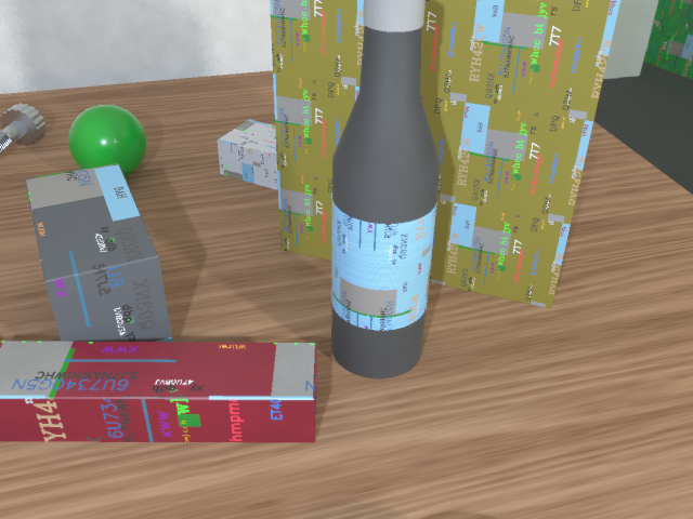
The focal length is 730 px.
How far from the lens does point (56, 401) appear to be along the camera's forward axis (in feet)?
1.30

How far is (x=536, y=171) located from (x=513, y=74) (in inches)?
2.58

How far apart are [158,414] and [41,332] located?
0.461 feet

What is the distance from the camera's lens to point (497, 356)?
47.9cm

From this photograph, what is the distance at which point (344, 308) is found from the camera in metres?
0.44

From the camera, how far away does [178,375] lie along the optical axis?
0.41m

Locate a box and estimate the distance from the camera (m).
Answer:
(97,257), 0.429 m

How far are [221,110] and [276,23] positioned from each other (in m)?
0.34

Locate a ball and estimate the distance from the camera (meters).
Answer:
[107, 138], 0.622 meters

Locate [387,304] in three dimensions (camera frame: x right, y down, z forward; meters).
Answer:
(0.024, 0.026, 0.426)

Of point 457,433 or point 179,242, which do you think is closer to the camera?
point 457,433

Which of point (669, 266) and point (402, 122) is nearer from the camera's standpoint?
point (402, 122)

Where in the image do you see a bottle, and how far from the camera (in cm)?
(383,201), 38.6 cm

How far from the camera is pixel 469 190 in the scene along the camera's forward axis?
491 millimetres

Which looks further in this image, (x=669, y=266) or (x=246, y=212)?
(x=246, y=212)

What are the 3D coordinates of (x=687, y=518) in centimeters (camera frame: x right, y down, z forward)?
(17.7, 13.4, 37.9)

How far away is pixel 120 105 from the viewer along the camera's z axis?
0.81m

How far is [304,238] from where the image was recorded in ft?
1.84

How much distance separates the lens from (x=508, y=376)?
0.46 metres

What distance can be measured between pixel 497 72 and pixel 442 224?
0.380ft
